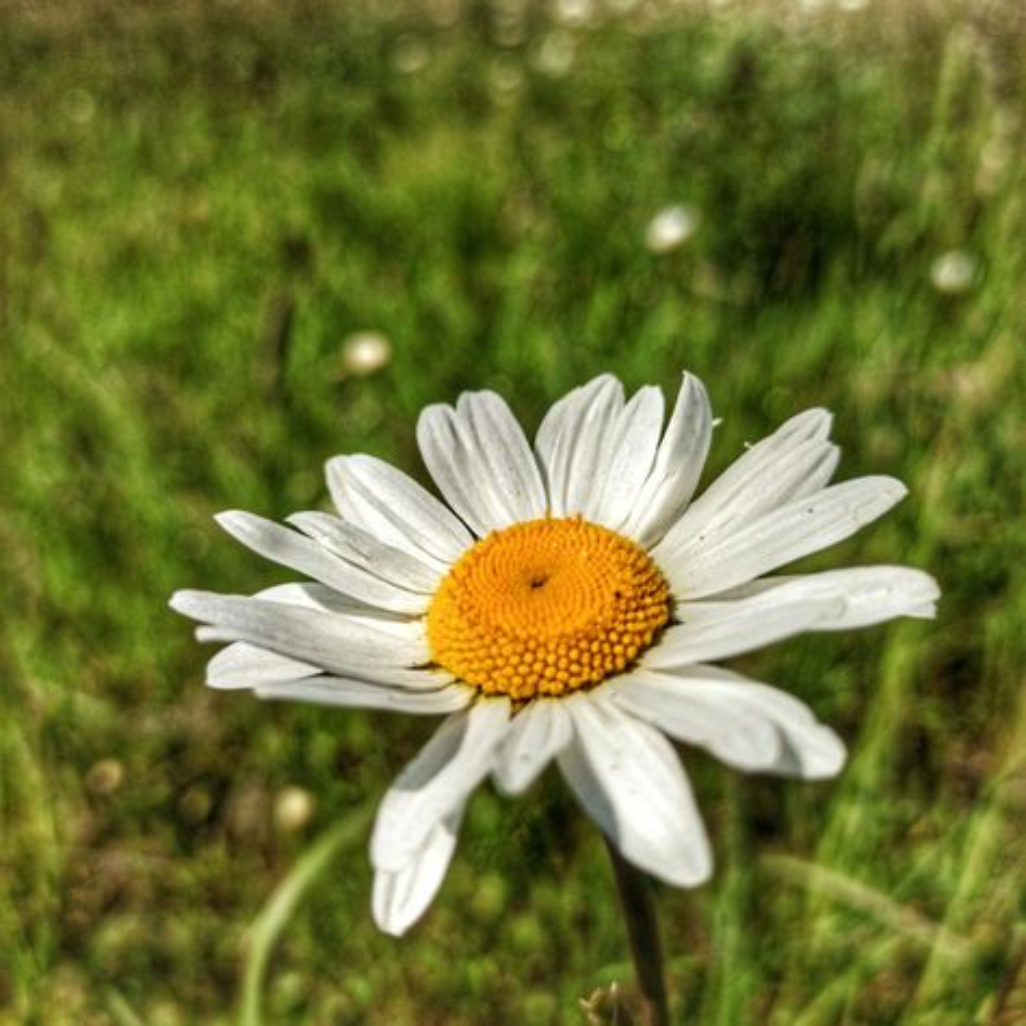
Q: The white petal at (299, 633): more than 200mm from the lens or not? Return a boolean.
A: false
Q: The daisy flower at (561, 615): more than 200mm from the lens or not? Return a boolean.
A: false
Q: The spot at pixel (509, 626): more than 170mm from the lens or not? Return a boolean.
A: false
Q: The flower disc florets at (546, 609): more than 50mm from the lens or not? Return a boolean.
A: true
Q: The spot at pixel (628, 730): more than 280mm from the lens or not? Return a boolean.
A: false
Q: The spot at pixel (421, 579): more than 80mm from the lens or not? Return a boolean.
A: true
